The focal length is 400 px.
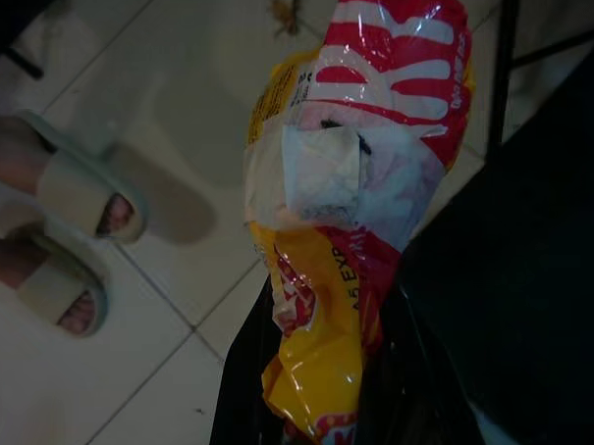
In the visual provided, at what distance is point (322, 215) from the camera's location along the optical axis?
2.57 inches

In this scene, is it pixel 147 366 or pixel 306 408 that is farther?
pixel 147 366

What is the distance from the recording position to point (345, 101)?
2.84 inches

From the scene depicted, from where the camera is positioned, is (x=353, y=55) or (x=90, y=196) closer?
(x=353, y=55)

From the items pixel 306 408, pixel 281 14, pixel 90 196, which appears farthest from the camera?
pixel 281 14

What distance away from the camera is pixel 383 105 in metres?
0.07

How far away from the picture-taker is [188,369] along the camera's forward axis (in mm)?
649

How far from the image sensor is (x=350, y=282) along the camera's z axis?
0.215 ft

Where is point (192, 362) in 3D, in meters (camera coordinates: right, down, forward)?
(-0.169, 0.227, 0.650)

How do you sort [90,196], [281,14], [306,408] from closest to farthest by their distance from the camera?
[306,408] → [90,196] → [281,14]

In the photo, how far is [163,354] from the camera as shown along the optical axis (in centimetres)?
65.6

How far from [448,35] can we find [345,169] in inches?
1.26

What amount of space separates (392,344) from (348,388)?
1.2cm

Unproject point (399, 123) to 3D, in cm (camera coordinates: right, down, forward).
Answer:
(1.8, -1.7, 7.0)

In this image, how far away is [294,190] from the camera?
0.07 meters

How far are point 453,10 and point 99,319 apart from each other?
72.9cm

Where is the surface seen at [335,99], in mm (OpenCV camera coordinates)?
(7, -22, 73)

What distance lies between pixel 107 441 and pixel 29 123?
0.50 m

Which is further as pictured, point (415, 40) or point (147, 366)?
point (147, 366)

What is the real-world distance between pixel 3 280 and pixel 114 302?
0.560 ft

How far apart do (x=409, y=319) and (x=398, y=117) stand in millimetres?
36

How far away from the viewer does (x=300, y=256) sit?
6.6 cm

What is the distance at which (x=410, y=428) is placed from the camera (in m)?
0.07
